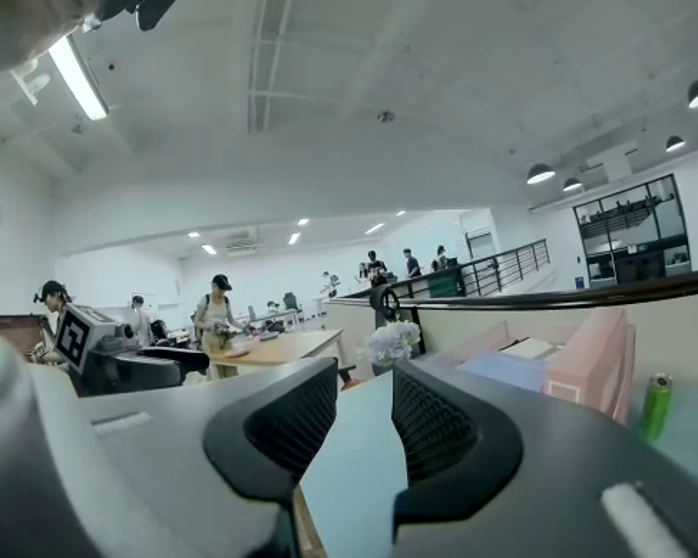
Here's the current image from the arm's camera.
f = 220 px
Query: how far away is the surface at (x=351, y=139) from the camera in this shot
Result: 2.85 metres
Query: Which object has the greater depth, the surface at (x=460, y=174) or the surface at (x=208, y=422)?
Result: the surface at (x=460, y=174)
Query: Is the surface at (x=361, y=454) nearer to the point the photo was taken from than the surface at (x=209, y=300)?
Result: yes
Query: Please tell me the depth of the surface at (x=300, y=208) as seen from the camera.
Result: 2.66 metres
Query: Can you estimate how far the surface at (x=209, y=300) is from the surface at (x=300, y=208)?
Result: 1.62 metres
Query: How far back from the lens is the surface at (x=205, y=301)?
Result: 2.44 metres
